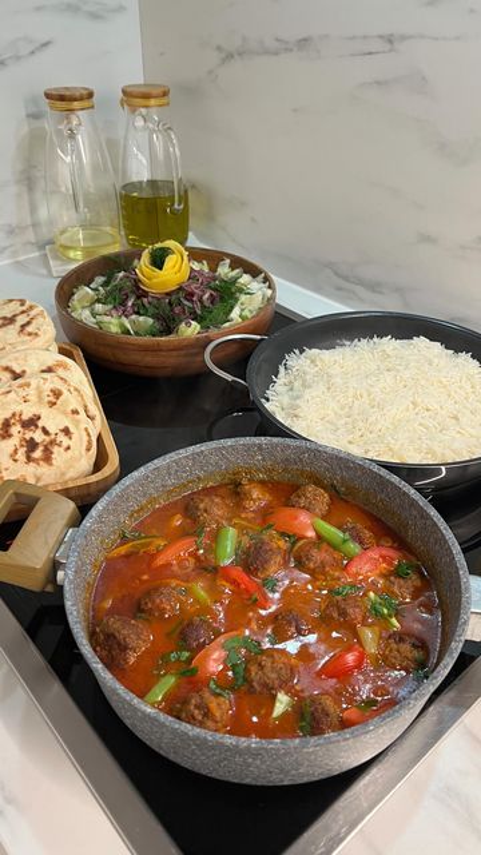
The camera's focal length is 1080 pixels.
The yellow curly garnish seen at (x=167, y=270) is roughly 6.3 cm across.
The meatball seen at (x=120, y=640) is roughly 4.0 cm across.
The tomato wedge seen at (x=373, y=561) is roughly 2.2 cm across.
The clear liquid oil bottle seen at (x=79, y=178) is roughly 8.7 cm across.
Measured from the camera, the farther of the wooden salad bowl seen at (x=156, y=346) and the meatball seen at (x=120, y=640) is the wooden salad bowl.
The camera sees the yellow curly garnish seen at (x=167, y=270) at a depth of 121.8 cm.
